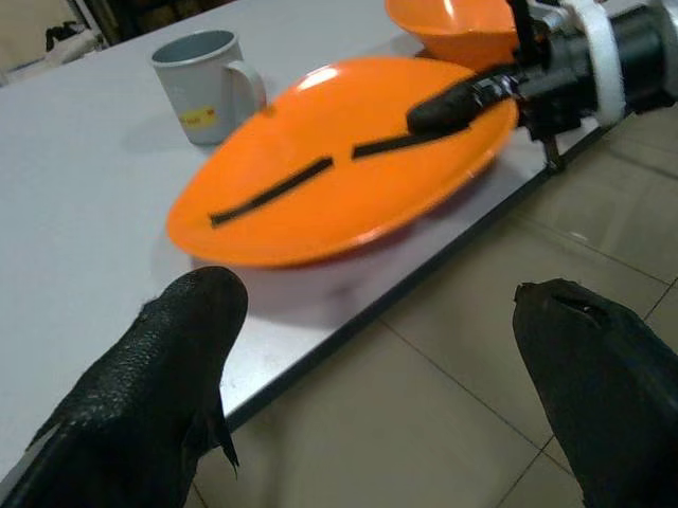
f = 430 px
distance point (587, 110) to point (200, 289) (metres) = 0.225
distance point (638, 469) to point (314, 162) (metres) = 0.289
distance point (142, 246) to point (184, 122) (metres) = 0.141
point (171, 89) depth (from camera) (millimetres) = 369
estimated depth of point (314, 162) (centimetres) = 32.5
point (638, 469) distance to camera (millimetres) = 63
